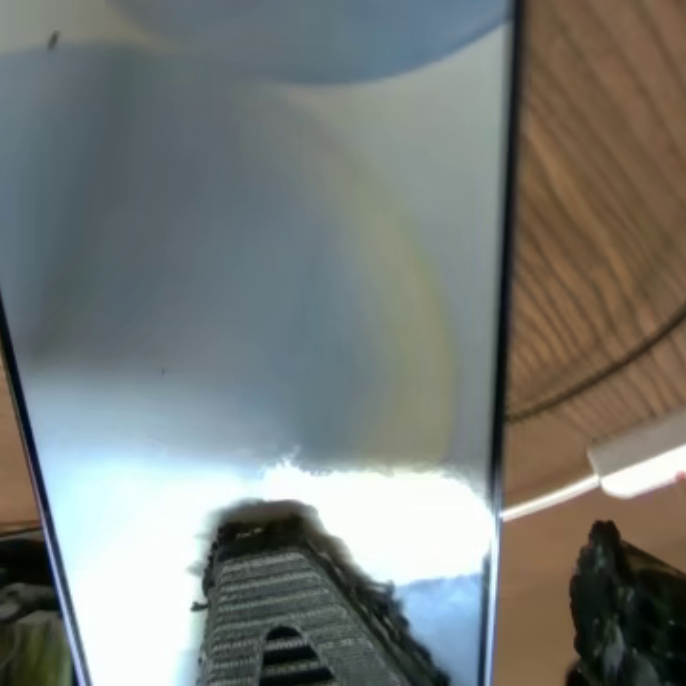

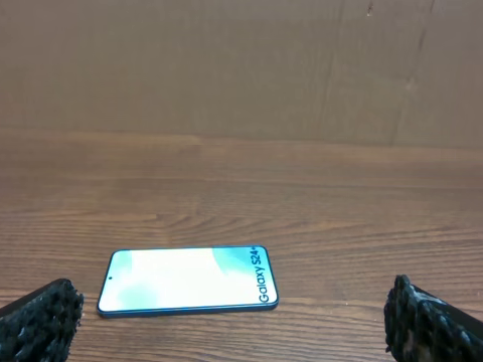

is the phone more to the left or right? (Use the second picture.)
left

